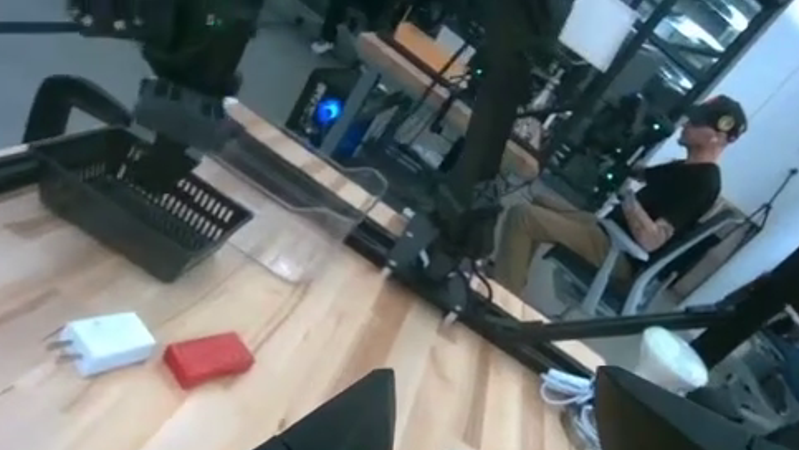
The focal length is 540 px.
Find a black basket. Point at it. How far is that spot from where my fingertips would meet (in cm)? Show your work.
Where the fingertips would meet: at (503, 391), depth ≈ 11.0 cm
Black basket: at (131, 225), depth ≈ 45.2 cm
Forward = object depth - fingertip depth = 45.2 - 11.0 = 34.2 cm
Right of the fingertips ≈ -28.4 cm
Down from the fingertips ≈ -8.0 cm
Straight-line distance = √(forward² + right² + down²) = √(34.2² + (-28.4)² + (-8.0)²) = 45.2 cm
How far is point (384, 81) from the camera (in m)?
1.93
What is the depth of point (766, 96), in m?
3.92
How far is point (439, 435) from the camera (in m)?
0.55
